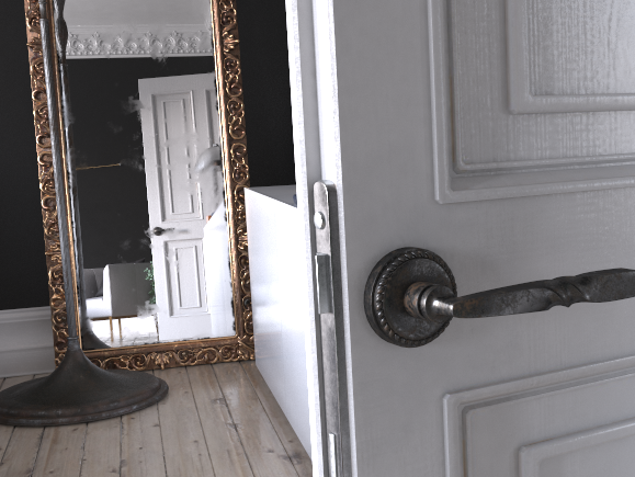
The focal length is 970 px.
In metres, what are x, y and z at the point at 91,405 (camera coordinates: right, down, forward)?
(-0.91, 0.68, 4.06)

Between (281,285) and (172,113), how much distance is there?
1597 millimetres

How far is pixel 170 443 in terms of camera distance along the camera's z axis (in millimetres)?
3666

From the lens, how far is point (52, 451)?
368 cm

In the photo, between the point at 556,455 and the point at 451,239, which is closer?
the point at 451,239

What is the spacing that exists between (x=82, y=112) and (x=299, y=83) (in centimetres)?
423

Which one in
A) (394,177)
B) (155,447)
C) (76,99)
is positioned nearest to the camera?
(394,177)

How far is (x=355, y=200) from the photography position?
0.74 metres

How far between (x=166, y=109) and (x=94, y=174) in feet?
1.53

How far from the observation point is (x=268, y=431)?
147 inches

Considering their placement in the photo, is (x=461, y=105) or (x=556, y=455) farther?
(x=556, y=455)

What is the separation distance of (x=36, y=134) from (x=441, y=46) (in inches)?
167

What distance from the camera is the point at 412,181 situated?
2.50ft

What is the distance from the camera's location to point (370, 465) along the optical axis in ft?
2.51

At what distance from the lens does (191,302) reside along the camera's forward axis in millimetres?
4896

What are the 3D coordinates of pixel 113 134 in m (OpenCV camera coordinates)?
(-0.98, -0.50, 4.82)

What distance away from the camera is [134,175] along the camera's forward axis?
4.84m

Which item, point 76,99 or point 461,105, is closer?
point 461,105

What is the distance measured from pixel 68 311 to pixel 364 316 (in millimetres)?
3732

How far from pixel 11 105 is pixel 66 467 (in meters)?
2.06

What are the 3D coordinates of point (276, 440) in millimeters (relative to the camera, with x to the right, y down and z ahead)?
(-148, 746, 3612)

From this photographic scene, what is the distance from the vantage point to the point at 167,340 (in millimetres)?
4876

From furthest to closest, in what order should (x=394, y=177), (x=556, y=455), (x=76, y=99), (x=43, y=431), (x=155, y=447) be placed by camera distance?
(x=76, y=99)
(x=43, y=431)
(x=155, y=447)
(x=556, y=455)
(x=394, y=177)
